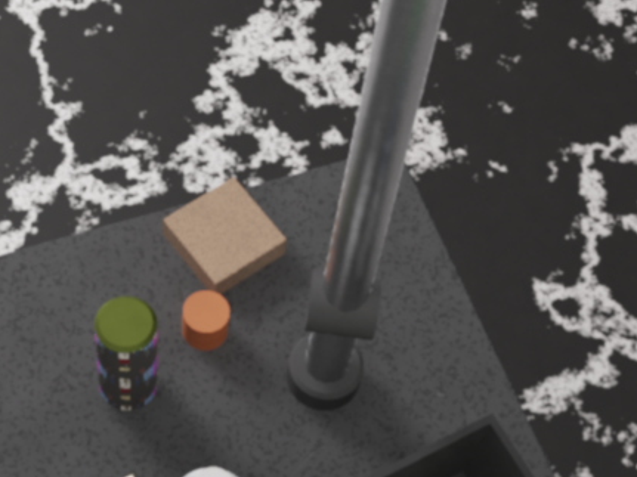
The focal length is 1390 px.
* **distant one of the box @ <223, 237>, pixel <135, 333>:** the box @ <223, 237>
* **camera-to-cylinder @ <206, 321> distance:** 4 ft
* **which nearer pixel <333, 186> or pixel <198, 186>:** pixel <333, 186>
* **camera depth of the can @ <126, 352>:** 4 ft
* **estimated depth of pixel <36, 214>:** 7 ft
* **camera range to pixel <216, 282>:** 4 ft
